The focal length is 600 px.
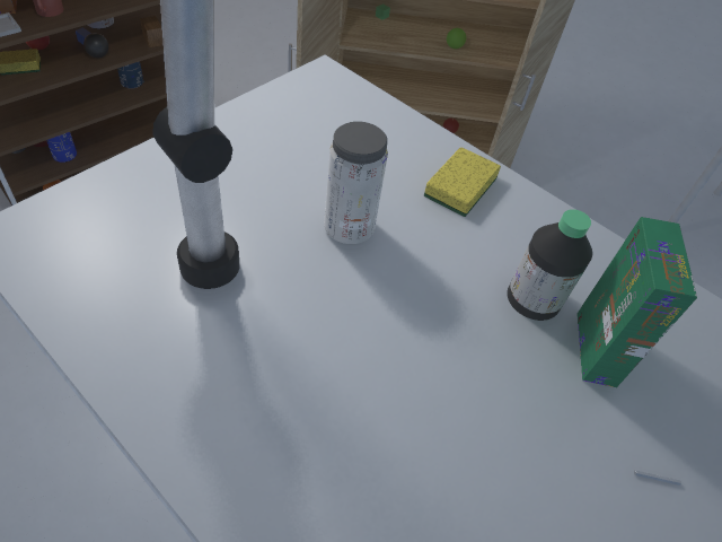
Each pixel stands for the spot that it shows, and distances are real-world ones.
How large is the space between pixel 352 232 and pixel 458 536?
0.368m

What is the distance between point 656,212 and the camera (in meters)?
2.308

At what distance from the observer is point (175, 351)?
2.153 ft

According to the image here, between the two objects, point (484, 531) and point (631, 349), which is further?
point (631, 349)

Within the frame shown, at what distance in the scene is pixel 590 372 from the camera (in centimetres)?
67.4

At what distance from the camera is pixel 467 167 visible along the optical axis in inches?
34.04

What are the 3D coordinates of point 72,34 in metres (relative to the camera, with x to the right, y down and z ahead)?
(-0.905, -0.743, 1.848)

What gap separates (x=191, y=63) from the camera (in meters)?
0.504

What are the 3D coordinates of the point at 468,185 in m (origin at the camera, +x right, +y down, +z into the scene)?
(0.148, -0.118, 0.840)

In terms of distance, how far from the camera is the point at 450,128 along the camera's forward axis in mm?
2429

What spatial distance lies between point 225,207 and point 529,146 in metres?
1.943

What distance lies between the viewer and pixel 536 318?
73.6 centimetres

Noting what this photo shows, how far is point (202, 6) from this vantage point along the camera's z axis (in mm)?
474

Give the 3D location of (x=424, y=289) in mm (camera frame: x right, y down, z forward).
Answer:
(78, 23, 749)

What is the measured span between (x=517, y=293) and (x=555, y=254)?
84 mm

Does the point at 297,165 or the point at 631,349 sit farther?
the point at 297,165

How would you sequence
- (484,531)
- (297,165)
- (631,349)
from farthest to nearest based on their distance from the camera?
(297,165)
(631,349)
(484,531)

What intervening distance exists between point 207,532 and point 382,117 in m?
0.662

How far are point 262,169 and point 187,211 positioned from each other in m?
0.240

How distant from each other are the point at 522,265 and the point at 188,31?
44.0cm

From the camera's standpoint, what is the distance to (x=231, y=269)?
70.8 cm

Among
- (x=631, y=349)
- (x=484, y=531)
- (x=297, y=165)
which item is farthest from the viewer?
(x=297, y=165)
